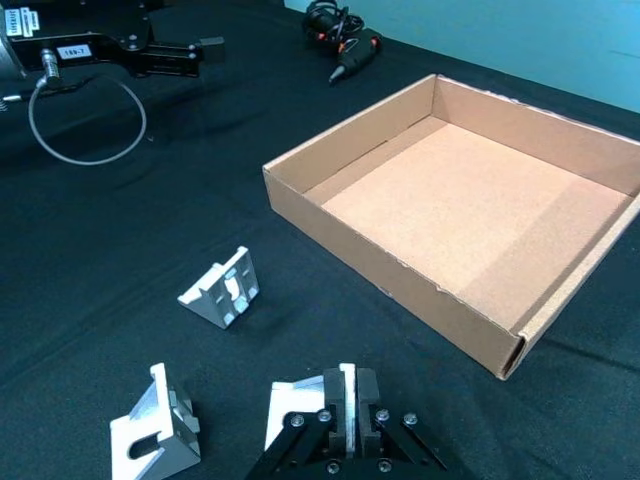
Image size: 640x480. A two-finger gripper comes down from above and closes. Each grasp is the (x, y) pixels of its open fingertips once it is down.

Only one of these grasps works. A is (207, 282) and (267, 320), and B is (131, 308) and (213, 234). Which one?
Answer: A

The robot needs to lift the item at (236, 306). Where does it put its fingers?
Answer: [[201, 347], [262, 257]]

